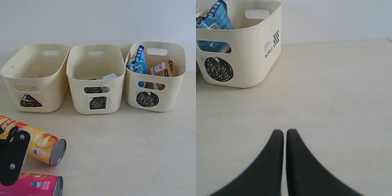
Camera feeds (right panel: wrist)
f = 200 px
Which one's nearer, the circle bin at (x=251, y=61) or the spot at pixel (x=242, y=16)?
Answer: the circle bin at (x=251, y=61)
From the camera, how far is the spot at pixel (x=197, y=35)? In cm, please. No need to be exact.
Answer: approximately 39 cm
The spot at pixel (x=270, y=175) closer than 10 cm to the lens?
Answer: yep
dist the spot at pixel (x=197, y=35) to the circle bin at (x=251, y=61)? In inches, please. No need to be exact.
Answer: approximately 5 in
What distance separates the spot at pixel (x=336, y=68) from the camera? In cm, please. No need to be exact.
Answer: approximately 54 cm
